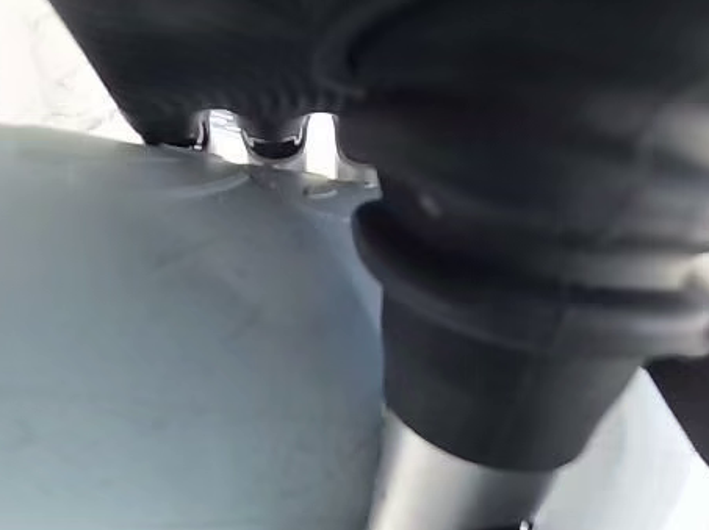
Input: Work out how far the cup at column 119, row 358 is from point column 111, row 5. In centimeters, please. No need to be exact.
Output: 5
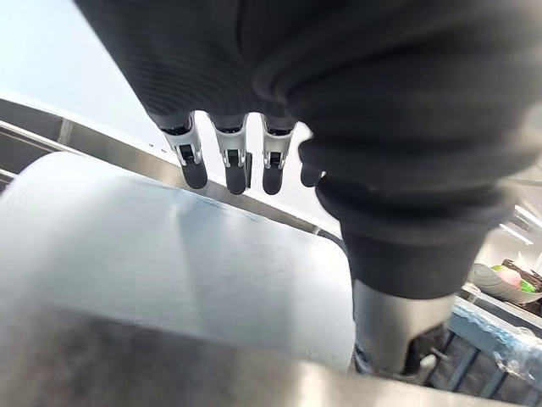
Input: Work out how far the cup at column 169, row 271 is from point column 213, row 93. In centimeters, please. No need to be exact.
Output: 5
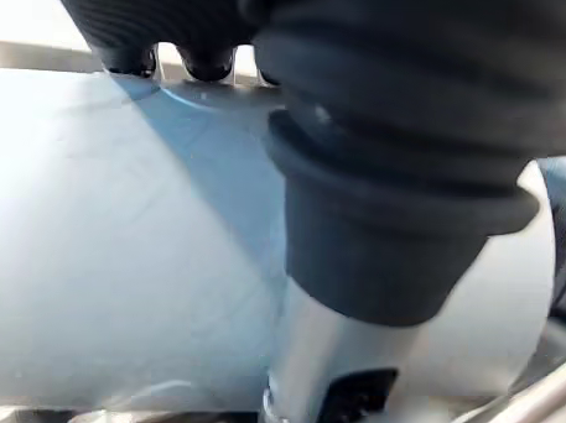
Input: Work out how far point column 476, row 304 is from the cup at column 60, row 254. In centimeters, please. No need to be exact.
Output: 10
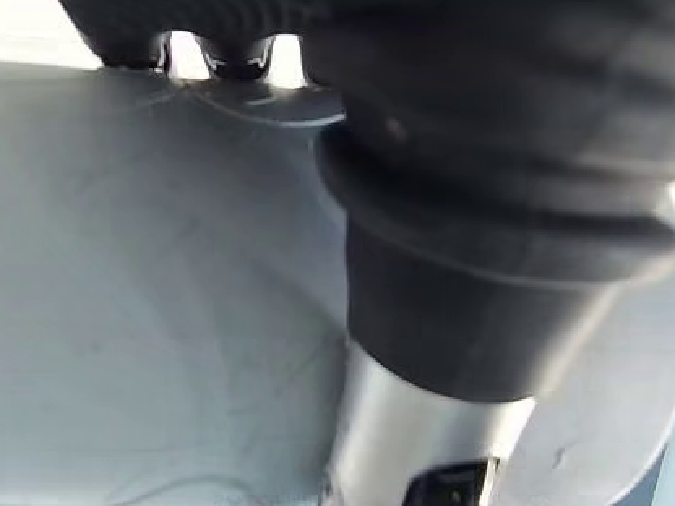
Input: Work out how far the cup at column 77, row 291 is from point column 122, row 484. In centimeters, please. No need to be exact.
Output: 4
